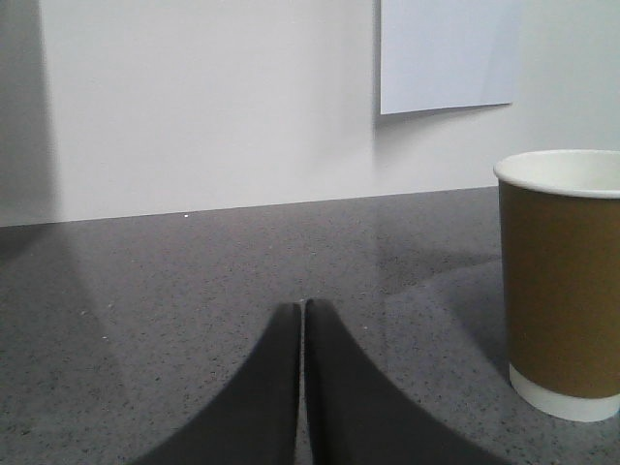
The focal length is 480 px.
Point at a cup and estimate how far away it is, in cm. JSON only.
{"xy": [558, 194], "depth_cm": 21.9}
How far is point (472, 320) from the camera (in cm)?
34.9
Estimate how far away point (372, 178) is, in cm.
65.5
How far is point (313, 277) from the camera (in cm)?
43.3
